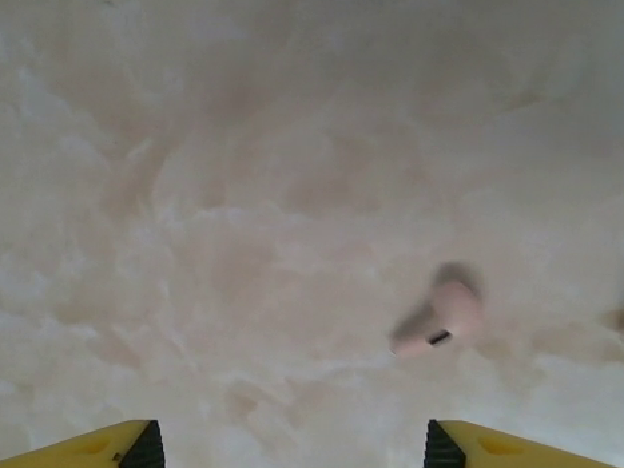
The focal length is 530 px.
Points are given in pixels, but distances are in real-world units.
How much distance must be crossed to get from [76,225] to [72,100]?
0.052 m

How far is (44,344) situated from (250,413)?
11.0cm

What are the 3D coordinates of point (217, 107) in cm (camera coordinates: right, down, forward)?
(-3.5, -4.6, 19.2)

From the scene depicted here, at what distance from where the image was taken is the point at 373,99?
171mm

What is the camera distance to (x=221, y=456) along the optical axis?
0.210 meters

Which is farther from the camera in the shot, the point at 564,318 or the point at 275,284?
the point at 275,284

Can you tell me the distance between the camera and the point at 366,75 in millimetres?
171

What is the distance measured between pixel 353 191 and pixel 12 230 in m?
0.165

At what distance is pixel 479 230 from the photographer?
0.164m

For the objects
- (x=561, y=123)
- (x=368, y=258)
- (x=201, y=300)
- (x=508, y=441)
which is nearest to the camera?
(x=508, y=441)

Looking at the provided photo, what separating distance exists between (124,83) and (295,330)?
0.385 ft

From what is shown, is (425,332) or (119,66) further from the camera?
(119,66)

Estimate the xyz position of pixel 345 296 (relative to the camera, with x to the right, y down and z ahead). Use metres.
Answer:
(0.011, 0.022, 0.183)

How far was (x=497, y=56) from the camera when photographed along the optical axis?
0.514 feet

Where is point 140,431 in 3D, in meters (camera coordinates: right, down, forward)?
(-0.027, 0.031, 0.082)

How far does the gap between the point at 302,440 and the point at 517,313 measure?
0.300 feet

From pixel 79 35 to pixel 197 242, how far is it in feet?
0.322

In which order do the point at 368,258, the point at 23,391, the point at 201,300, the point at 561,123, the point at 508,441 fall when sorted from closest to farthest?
the point at 508,441 → the point at 561,123 → the point at 368,258 → the point at 201,300 → the point at 23,391

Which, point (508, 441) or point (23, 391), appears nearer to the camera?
point (508, 441)

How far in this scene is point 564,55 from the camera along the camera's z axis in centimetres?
15.0

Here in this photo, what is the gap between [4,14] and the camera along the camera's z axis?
224mm

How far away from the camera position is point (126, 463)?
0.244 ft

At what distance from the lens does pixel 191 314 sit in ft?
0.679
